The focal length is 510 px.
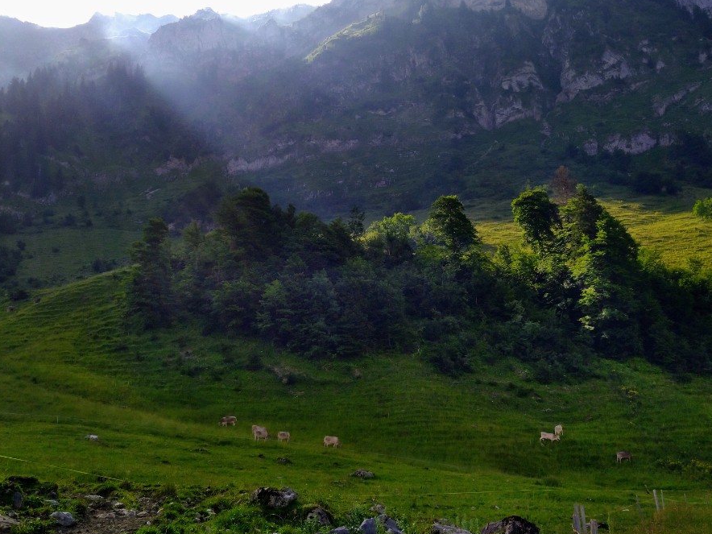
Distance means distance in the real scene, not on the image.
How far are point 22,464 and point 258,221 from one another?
49.0 meters

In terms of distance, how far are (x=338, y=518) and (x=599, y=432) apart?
35440mm

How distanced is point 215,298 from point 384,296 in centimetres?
2135

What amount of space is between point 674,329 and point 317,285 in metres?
49.3

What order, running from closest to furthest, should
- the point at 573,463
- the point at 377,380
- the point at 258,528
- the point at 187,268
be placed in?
the point at 258,528
the point at 573,463
the point at 377,380
the point at 187,268

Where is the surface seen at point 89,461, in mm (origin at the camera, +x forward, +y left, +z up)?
(30903, 15823, -11478)

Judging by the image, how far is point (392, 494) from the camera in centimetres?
2895

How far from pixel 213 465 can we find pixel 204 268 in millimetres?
40845

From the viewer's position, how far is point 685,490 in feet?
127

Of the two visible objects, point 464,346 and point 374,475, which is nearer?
point 374,475

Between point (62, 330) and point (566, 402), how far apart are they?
5847 centimetres

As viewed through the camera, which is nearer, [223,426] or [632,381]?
[223,426]

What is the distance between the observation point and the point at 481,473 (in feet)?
130

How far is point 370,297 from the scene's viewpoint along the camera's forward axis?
65575 millimetres

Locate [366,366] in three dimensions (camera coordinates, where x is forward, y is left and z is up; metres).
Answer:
(56.75, -1.17, -10.96)

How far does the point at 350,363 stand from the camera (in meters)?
57.3

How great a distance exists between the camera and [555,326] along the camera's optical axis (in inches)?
2722

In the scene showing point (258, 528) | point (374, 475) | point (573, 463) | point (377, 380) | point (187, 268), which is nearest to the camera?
point (258, 528)

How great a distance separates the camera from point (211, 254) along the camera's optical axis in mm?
71865

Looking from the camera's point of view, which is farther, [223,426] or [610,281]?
[610,281]

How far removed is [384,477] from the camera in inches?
1349

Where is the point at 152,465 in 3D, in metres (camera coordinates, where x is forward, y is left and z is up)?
(31.68, 12.35, -12.05)

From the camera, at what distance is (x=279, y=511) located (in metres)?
20.8
